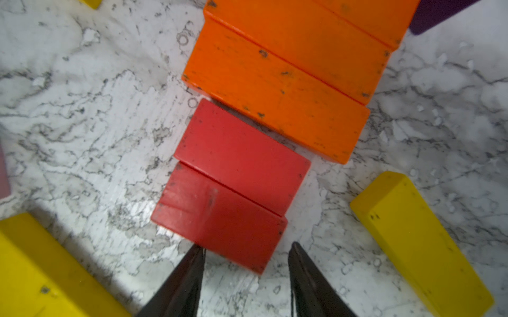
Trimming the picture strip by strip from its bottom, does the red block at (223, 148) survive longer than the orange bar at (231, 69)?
no

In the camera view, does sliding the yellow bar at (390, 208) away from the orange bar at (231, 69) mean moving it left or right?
right

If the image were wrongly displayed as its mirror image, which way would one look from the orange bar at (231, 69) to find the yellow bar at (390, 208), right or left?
left

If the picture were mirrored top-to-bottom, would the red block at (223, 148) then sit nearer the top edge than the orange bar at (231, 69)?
yes

